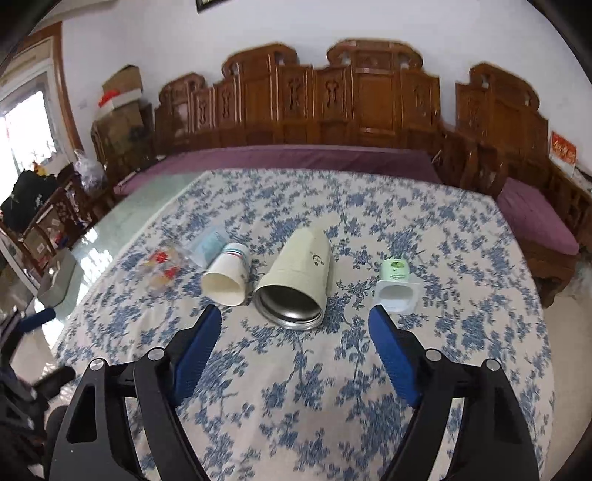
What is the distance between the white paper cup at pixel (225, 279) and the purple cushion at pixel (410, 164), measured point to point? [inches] about 38.3 in
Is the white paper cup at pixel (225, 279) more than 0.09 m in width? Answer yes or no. no
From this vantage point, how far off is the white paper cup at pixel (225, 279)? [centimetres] about 31.9 cm
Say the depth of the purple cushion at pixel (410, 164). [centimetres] about 91.0 cm
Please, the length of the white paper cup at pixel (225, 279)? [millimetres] about 100 mm
